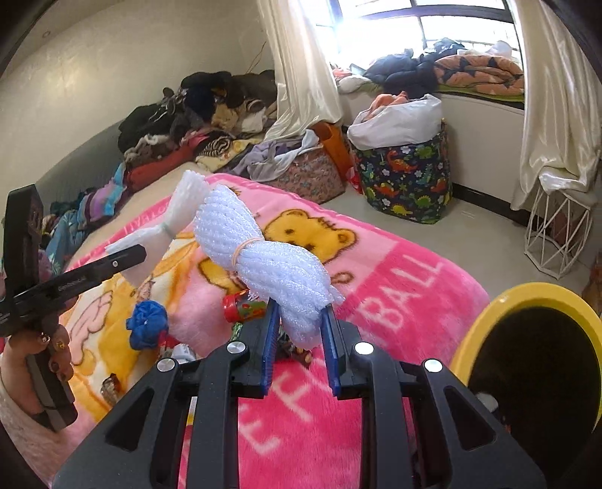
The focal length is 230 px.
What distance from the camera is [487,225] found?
952 millimetres

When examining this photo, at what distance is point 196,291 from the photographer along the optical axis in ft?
0.996

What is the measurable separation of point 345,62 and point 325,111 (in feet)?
2.336

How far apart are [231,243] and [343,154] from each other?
5.176 feet

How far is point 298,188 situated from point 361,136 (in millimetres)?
514

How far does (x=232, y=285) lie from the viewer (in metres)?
0.304

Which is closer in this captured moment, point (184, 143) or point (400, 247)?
point (400, 247)

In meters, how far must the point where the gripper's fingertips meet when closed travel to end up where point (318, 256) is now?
0.193

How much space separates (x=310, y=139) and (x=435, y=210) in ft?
2.798

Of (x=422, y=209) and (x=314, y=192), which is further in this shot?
(x=314, y=192)

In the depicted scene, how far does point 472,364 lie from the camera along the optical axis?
13.2 centimetres

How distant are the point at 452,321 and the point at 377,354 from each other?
0.630 feet

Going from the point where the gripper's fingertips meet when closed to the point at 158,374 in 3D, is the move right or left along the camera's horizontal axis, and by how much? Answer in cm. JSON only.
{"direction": "left", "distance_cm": 4.9}

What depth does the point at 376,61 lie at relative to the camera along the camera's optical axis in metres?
1.158

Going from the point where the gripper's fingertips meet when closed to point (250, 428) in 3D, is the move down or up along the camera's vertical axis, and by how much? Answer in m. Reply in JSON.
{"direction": "down", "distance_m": 0.123}

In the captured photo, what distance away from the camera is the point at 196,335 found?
0.801ft

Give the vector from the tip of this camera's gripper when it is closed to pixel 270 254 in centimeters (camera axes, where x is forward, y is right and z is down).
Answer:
(0.6, -1.8, -3.2)

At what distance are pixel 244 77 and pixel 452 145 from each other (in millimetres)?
1639

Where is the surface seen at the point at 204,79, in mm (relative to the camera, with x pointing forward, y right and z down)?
(1260, -698, -1231)

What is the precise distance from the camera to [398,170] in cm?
95.6

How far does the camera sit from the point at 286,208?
0.421 m

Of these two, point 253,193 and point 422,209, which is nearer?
point 253,193

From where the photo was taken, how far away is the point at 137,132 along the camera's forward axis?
1.243 metres

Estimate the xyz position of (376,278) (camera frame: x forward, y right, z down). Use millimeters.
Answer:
(262, 90, 38)

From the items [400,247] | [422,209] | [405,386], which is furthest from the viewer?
[422,209]

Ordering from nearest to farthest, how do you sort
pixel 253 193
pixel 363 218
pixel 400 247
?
pixel 400 247 → pixel 253 193 → pixel 363 218

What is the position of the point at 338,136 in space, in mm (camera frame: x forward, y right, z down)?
(1493, 274, -779)
